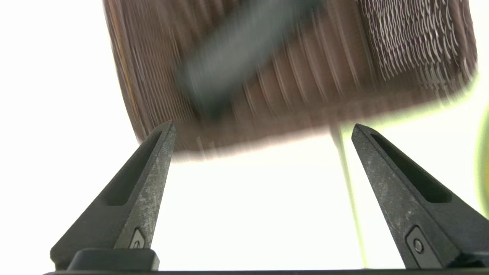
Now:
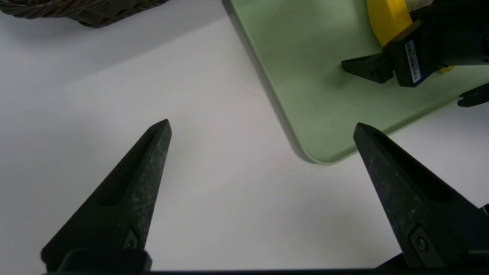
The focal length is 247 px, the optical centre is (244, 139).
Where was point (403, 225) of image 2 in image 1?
on the gripper
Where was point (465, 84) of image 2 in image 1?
out of view
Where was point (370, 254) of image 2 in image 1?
out of view
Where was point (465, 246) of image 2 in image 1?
on the gripper
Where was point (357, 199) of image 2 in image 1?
out of view
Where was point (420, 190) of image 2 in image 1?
on the gripper
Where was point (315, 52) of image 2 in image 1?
hidden
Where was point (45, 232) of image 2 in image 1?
out of view
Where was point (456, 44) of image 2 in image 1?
out of view
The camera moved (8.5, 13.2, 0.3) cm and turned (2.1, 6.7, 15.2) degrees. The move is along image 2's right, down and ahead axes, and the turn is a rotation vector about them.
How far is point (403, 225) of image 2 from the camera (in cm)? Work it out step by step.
In image 1: it moves with the camera, so can't triangulate
Estimated depth ≈ 8.6 cm
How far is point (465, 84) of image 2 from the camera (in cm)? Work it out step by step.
In image 1: out of view, so can't triangulate
Estimated depth ≈ 32.9 cm
